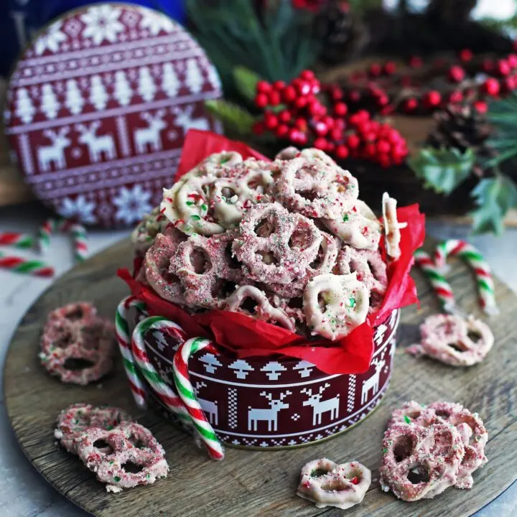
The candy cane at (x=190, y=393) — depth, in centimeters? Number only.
69.4

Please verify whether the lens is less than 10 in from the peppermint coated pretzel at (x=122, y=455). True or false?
false

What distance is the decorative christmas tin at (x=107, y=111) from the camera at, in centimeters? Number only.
95.1

